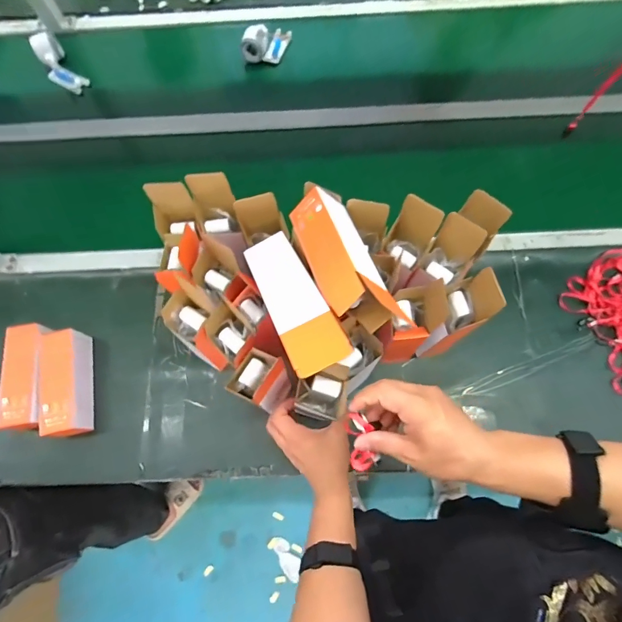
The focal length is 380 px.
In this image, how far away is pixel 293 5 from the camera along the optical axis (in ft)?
3.43

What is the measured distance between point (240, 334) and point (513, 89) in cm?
126.4

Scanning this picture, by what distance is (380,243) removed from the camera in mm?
592

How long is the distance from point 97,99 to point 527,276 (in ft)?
4.31

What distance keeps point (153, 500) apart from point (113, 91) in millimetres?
1440

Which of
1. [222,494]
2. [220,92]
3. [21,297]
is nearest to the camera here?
[21,297]

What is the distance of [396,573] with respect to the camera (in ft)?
1.57

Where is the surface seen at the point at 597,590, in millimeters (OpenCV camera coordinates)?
(223, 218, 299)

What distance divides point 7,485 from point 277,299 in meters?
0.57

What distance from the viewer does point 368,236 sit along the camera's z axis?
1.920 ft

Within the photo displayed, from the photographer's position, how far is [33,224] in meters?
0.86

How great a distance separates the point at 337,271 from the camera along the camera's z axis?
0.44 m

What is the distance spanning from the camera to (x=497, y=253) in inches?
30.90

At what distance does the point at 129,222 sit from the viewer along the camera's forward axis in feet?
3.30

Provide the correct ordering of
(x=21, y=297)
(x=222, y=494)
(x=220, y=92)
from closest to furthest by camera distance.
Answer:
(x=21, y=297), (x=222, y=494), (x=220, y=92)

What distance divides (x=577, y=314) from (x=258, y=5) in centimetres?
109.3

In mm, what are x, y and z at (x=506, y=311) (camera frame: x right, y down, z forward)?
(378, 2, 744)

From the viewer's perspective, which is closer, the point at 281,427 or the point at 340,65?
the point at 281,427

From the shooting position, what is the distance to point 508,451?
357mm

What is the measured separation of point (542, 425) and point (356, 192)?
855 mm

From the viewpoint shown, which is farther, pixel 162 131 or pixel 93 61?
pixel 93 61

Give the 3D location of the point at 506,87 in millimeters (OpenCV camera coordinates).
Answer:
(635, -727, 1251)

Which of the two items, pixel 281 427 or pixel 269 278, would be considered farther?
pixel 281 427
